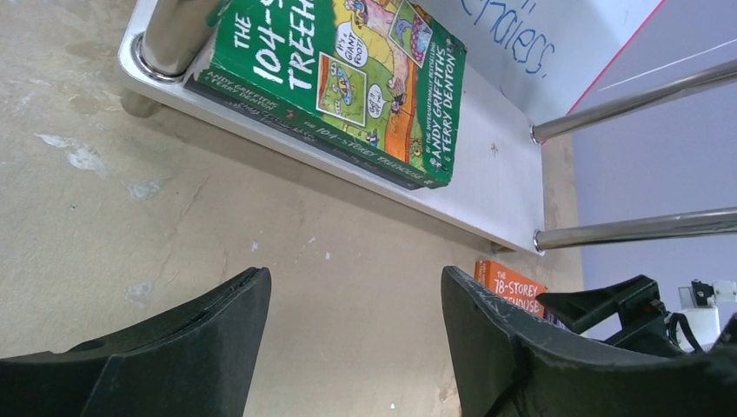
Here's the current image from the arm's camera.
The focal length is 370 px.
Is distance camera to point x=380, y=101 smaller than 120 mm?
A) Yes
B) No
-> B) No
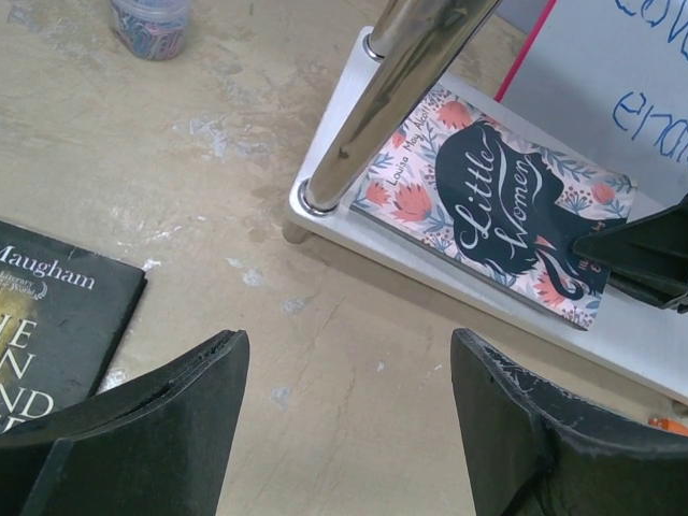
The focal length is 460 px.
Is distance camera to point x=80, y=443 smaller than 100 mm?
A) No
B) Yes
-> B) Yes
